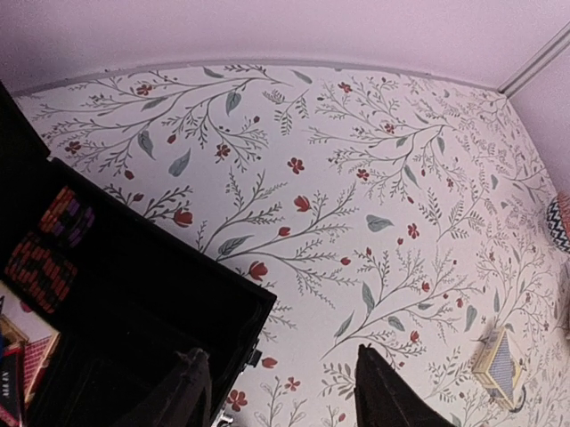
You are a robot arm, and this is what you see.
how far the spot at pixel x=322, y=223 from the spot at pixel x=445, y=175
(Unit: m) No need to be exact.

About 0.20 metres.

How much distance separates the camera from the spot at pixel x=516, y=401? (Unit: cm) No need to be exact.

About 25 centimetres.

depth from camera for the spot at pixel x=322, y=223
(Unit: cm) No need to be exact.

About 27 centimetres.

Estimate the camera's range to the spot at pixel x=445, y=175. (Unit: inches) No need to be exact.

About 14 inches.

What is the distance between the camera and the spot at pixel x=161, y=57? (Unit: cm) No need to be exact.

About 29 centimetres.

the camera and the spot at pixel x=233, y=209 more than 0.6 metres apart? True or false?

False.

